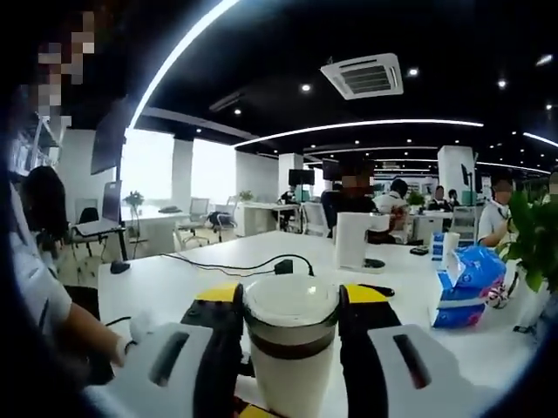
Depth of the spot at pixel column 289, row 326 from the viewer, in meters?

0.07 meters

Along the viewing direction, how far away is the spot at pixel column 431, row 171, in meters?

4.76 meters

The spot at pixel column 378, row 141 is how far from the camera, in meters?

5.15 meters

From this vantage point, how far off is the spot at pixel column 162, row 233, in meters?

2.40 meters

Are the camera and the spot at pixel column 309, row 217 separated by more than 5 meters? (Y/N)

N

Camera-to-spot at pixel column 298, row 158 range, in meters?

6.14 meters

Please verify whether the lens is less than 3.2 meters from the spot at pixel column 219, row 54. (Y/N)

Y

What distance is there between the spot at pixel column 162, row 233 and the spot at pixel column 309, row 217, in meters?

2.35 meters

